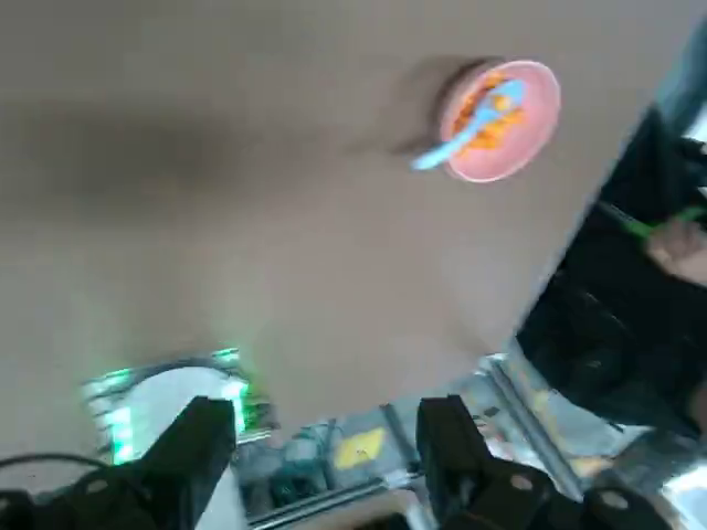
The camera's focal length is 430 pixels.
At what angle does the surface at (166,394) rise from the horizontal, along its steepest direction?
78 degrees
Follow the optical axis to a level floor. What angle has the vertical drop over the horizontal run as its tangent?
43 degrees
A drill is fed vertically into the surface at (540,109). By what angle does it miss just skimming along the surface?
17 degrees
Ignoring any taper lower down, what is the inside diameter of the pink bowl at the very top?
12.7 cm
